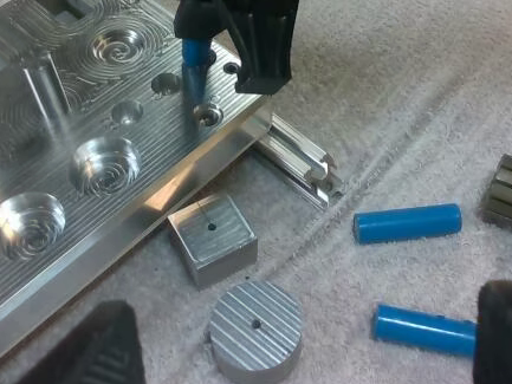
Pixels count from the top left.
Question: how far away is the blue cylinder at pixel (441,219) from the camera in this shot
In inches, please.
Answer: About 17.4 in

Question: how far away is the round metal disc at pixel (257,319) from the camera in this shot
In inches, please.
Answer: About 15.2 in

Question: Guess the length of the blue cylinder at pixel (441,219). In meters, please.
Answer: About 0.066 m

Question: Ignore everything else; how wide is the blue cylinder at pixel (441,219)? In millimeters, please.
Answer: About 18 mm

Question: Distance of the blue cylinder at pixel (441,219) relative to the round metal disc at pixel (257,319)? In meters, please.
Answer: About 0.132 m

